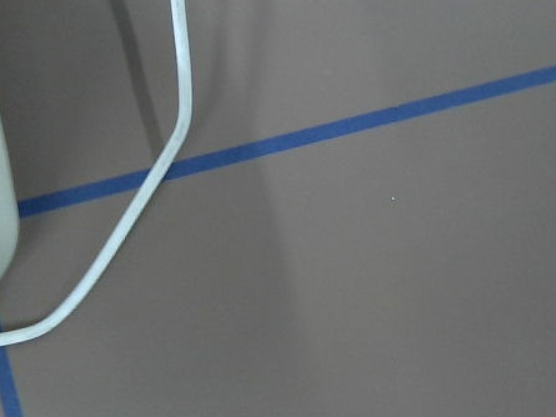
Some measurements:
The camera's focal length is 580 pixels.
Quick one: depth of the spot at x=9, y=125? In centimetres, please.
34.7 centimetres
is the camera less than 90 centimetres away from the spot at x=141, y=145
yes
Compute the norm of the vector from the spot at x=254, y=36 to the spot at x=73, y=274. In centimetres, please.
18.1 centimetres
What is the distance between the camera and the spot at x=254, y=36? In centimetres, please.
36.3 centimetres
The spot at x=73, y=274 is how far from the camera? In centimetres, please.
34.4 centimetres
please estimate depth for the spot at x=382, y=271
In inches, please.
14.1 inches
